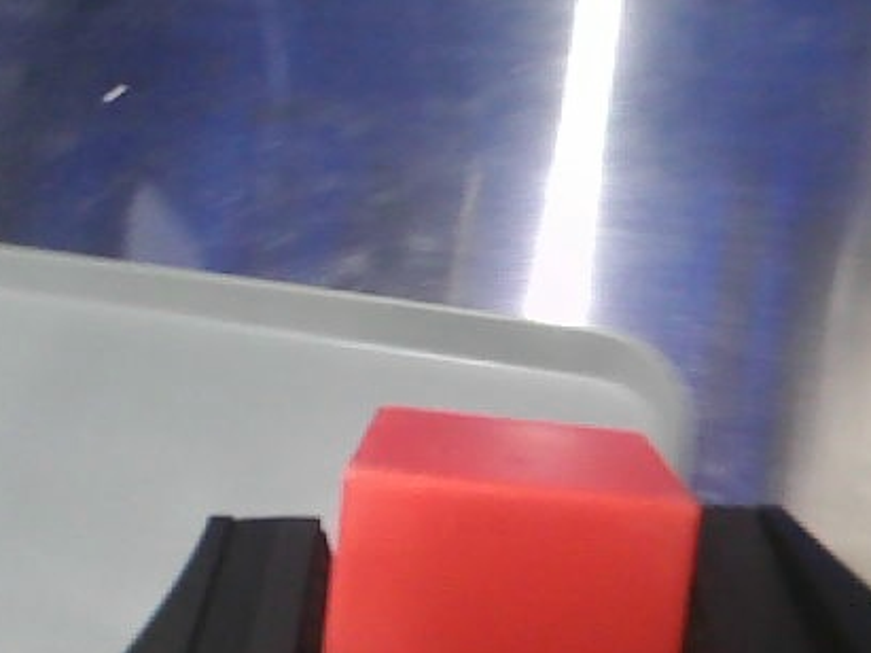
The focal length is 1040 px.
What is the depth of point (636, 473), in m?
0.105
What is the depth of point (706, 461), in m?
0.325
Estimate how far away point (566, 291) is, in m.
0.363
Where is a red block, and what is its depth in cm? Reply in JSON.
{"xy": [509, 584], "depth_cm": 9.4}
